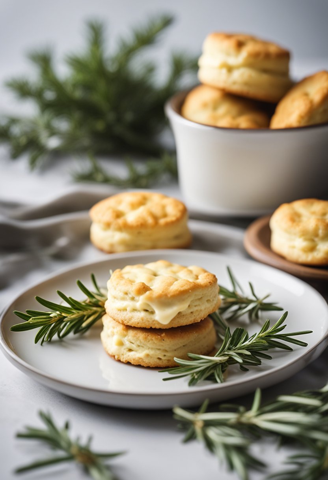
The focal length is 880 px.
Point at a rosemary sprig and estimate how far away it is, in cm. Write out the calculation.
Position in the image: (236, 351)
Opposite edges: (163, 379), (310, 330)
Apparent size = sqrt((310 - 163)**2 + (379 - 330)**2) = 155 px
True size ~ 8.2 cm
Distance from the camera = focal length * true size / apparent size = 880 * 8.2 / 155 = 46.6 cm
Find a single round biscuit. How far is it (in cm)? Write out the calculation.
Position in the image: (157, 342)
Opposite edges: (102, 342), (215, 340)
Apparent size = sqrt((215 - 102)**2 + (342 - 340)**2) = 113 px
True size ~ 6.1 cm
Distance from the camera = focal length * true size / apparent size = 880 * 6.1 / 113 = 47.5 cm
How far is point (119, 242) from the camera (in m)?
0.616
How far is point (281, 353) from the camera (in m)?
0.474
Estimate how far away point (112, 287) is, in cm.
48.4
